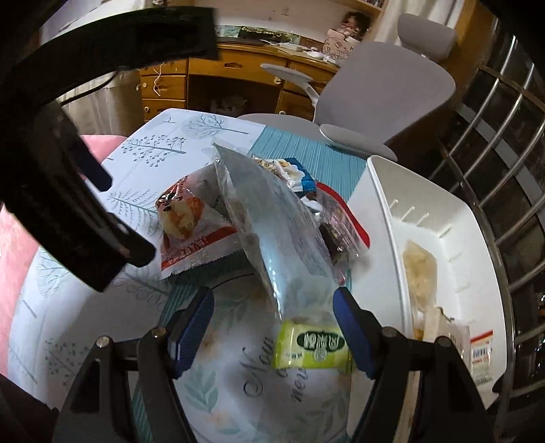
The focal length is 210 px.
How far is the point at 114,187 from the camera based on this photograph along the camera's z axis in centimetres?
23.4

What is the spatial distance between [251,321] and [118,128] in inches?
59.46

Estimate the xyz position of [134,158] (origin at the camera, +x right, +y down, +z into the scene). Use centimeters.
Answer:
(-22.7, -12.3, 27.0)

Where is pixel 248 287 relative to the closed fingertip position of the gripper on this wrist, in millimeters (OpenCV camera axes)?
(-26, 16, 70)

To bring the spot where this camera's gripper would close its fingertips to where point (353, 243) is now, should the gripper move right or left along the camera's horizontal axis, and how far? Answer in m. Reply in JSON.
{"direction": "right", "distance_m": 0.078}

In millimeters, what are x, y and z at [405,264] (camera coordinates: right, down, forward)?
(170, 39, 228)

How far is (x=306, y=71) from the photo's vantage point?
734mm

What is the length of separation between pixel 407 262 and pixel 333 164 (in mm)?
214

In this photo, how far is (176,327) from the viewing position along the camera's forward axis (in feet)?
0.24

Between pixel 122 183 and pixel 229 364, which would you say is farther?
pixel 122 183

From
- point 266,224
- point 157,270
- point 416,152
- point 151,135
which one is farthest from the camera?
point 416,152

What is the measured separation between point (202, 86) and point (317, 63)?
75.2 cm

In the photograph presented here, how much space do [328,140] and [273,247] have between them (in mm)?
327

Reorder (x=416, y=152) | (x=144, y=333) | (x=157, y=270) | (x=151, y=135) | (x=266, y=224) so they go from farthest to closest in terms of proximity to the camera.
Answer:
(x=416, y=152) > (x=151, y=135) > (x=157, y=270) > (x=144, y=333) > (x=266, y=224)

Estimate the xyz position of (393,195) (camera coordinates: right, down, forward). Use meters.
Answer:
(0.175, -0.057, 0.264)

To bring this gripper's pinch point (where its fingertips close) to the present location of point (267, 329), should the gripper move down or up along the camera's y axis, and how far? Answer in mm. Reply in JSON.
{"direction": "down", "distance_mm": 52}

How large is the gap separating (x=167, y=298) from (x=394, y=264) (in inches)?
7.97

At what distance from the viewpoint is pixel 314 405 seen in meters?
0.14

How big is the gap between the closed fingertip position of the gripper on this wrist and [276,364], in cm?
8.4

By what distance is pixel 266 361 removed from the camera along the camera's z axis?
0.536 ft

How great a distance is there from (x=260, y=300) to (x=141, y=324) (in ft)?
0.40

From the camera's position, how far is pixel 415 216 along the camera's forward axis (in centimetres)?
28.8

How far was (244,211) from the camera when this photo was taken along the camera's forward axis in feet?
0.41

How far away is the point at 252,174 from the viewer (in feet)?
0.47

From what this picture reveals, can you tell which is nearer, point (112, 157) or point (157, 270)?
point (157, 270)

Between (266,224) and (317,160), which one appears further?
(317,160)

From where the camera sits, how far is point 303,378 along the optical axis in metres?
0.16
